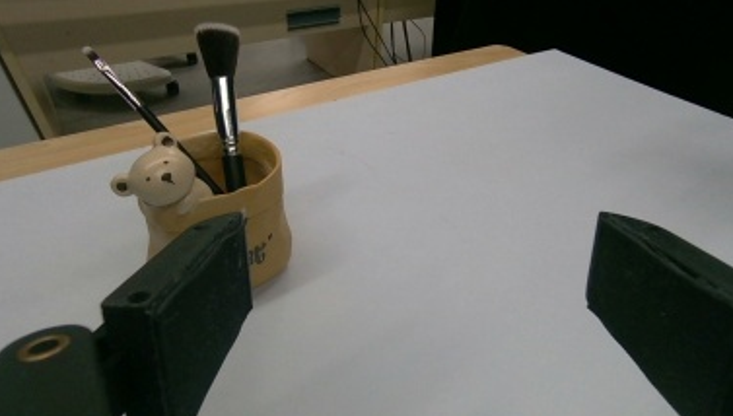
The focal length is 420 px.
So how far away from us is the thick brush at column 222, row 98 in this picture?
24.9 cm.

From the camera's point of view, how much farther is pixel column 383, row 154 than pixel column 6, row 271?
12.5 cm.

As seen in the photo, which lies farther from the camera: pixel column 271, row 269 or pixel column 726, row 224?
Pixel column 726, row 224.

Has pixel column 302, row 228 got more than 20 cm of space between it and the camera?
Yep.

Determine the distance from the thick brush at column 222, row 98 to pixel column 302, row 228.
10.7 cm.

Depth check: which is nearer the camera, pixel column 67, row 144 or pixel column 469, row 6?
Pixel column 67, row 144.

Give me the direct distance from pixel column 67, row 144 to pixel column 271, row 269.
29.9 cm.

